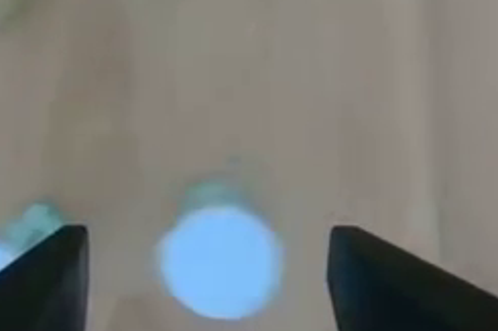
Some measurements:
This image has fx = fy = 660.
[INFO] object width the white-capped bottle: 1.1 in
